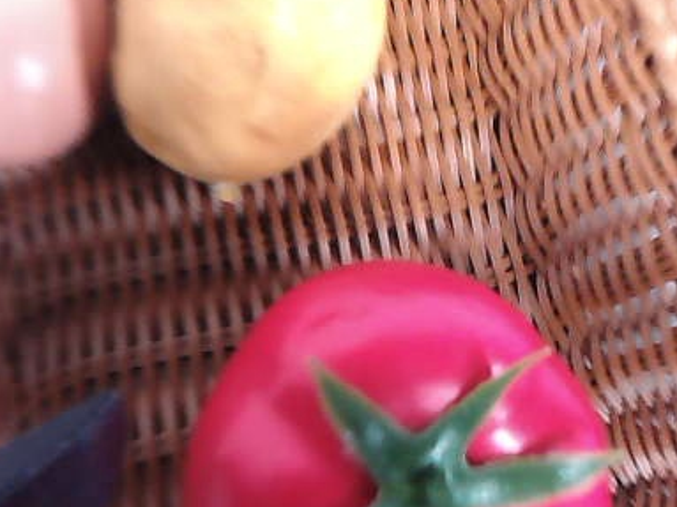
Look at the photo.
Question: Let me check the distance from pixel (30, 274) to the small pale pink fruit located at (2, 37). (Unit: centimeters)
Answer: I get 5.8 cm.

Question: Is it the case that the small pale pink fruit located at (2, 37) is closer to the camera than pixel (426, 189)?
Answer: Yep

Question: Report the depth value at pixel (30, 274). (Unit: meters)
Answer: About 0.206 m from the camera.

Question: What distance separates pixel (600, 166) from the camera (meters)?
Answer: 0.188 m.

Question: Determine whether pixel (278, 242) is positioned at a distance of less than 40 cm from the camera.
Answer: Yep

